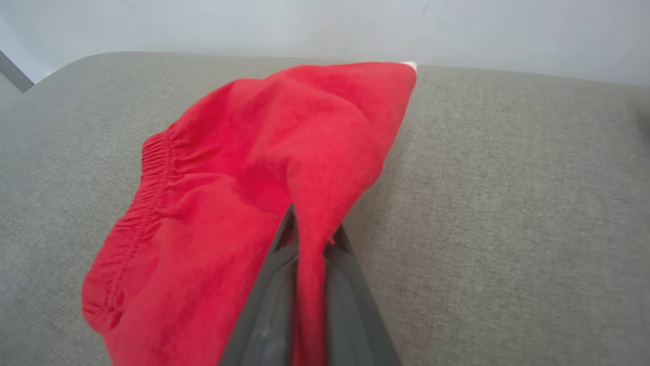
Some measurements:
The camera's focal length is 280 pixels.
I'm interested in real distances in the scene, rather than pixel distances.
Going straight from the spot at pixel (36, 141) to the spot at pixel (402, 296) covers 39.8 centimeters.
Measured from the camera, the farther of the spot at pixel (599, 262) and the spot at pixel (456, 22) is the spot at pixel (456, 22).
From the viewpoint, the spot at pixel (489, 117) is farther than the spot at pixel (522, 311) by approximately 9.2 centimeters.
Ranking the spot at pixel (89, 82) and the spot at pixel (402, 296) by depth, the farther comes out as the spot at pixel (89, 82).
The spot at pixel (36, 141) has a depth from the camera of 29.3 centimeters.
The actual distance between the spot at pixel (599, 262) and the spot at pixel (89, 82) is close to 53.9 centimeters.
